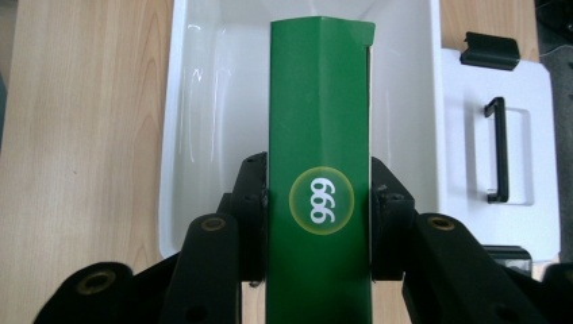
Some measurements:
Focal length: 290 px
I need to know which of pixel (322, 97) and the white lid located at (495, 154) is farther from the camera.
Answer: the white lid located at (495, 154)
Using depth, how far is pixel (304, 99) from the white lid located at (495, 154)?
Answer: 27.5cm
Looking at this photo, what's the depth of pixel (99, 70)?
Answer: 28.6cm
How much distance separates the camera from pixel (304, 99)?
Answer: 8.3cm
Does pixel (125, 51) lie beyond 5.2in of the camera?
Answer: yes
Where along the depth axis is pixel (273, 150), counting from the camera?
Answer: 8.3cm
